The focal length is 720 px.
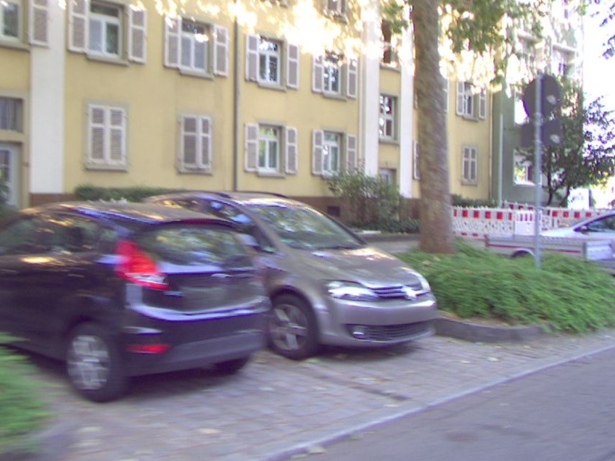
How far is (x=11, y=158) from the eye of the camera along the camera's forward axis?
57.7 ft

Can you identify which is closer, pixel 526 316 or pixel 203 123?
pixel 526 316

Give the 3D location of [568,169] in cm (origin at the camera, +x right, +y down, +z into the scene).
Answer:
(1144, -269, 3470)

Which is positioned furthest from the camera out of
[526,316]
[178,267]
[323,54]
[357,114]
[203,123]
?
[357,114]

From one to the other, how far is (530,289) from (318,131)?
18.0 meters

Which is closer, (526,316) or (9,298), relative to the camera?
(9,298)

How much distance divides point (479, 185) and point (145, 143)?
19604 millimetres

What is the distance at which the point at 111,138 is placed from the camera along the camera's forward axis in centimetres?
1976

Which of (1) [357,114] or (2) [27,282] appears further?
(1) [357,114]

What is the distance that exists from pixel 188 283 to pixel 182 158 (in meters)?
16.9

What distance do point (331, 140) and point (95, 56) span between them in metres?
10.8

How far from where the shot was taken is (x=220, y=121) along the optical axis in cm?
2299

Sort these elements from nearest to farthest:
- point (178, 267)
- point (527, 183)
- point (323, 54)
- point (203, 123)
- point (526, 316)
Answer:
point (178, 267)
point (526, 316)
point (203, 123)
point (323, 54)
point (527, 183)

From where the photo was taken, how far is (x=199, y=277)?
210 inches

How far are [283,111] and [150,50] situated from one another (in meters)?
6.03

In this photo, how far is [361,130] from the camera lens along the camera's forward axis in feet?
94.1

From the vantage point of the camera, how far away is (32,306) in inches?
226

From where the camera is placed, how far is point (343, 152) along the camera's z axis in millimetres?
28048

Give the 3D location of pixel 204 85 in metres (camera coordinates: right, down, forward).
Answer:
(-3.25, -4.41, 22.40)

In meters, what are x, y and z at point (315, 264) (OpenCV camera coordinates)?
(0.06, 0.32, 7.20)

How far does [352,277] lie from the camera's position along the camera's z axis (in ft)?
22.7

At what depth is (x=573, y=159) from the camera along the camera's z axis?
34650 mm

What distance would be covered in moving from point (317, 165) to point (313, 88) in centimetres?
271
